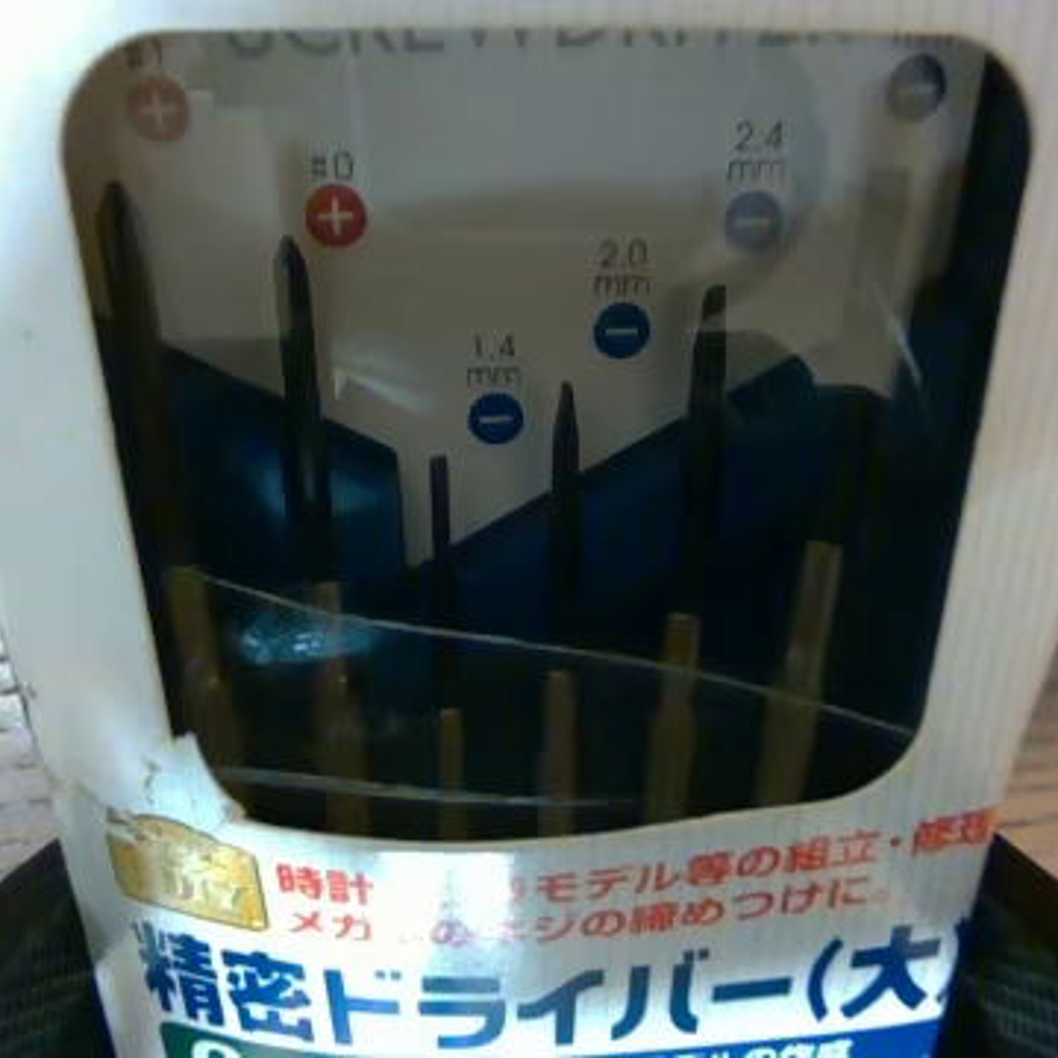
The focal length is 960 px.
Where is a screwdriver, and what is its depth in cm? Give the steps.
Location: (674, 721)
Edge pixels: (663, 820), (716, 287)
Size in the image = sqrt((716 - 663)^2 + (820 - 287)^2) = 536 px
Real size ≈ 3.6 cm
Distance from the camera = focal length * real size / size in the image = 960 * 3.6 / 536 = 6.4 cm
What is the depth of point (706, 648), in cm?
6.8
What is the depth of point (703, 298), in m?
0.063
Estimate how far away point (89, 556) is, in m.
0.058
